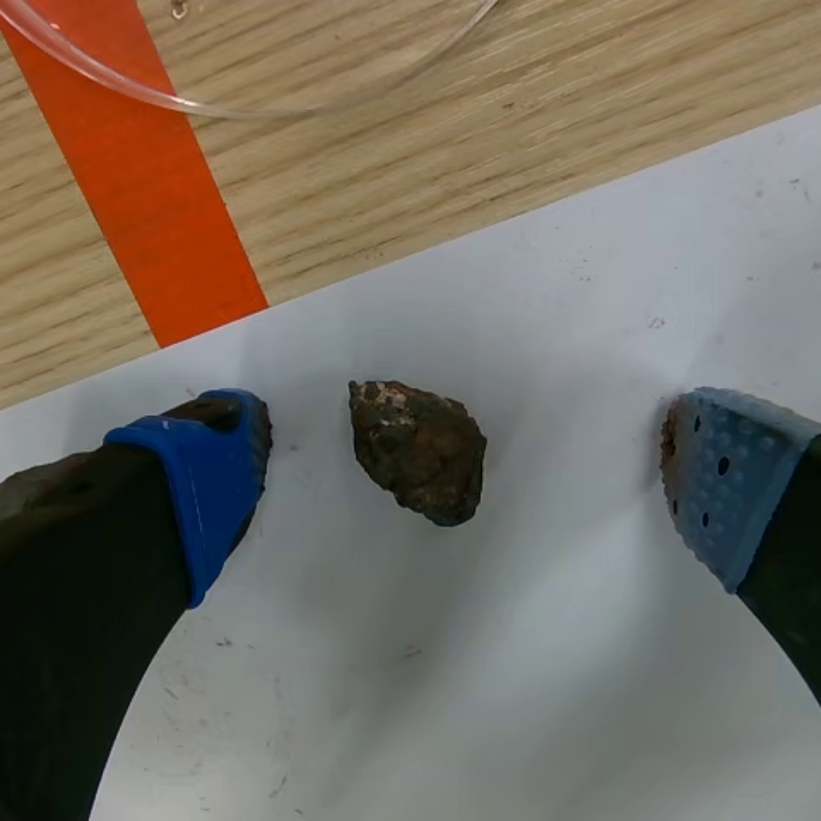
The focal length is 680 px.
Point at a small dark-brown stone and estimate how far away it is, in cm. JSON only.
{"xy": [421, 445], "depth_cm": 10.0}
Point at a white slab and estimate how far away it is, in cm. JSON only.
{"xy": [537, 659], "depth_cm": 13.9}
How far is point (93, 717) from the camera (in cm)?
8.4
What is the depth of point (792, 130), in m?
0.10
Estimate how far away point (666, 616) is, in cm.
13.5
